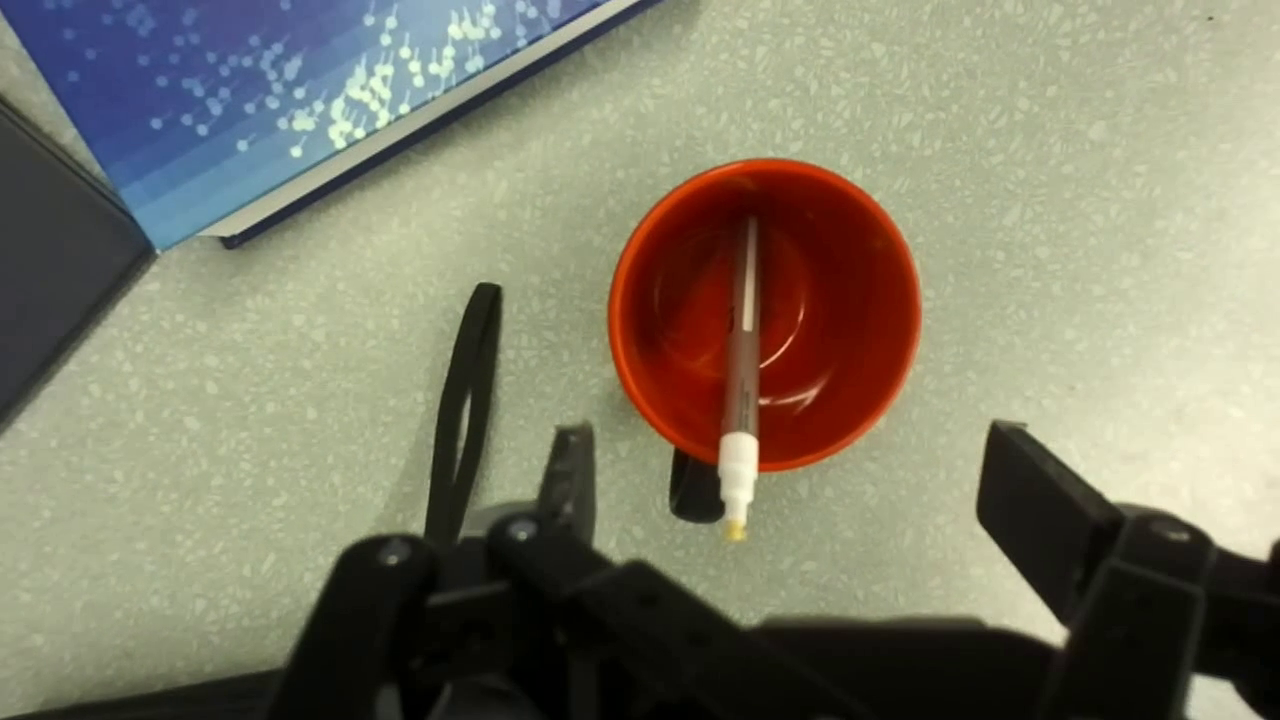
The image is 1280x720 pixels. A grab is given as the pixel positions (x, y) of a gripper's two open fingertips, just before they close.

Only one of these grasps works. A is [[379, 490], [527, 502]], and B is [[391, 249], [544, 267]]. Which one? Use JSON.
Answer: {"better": "A", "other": "misses"}

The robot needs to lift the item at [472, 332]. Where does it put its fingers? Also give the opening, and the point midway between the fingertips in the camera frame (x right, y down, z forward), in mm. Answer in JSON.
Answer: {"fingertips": [[394, 452], [520, 462]], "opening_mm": 50, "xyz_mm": [-74, 38, 294]}

